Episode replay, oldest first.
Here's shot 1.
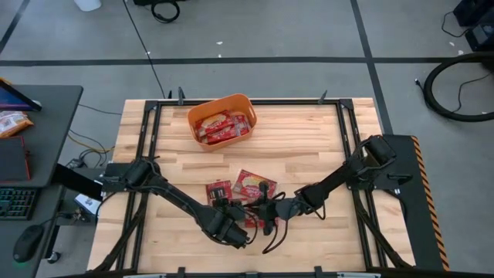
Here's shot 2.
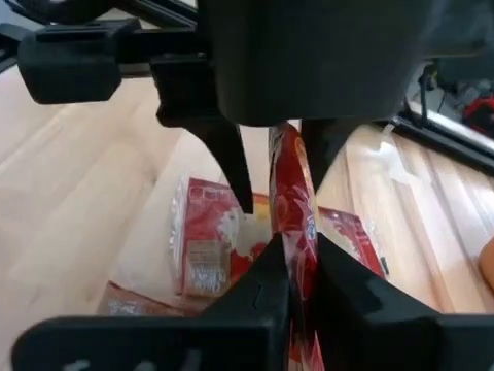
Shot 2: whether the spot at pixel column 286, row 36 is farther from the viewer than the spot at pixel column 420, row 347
Yes.

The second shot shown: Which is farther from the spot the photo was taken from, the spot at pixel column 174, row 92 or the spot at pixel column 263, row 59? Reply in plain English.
From the camera's viewpoint, the farther of the spot at pixel column 174, row 92 and the spot at pixel column 263, row 59 is the spot at pixel column 174, row 92.

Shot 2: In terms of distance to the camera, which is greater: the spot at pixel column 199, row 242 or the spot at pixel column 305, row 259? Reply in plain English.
For the spot at pixel column 199, row 242 versus the spot at pixel column 305, row 259, the deeper object is the spot at pixel column 199, row 242.

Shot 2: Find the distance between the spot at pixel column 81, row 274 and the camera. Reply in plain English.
The camera sees the spot at pixel column 81, row 274 at a depth of 193 millimetres.

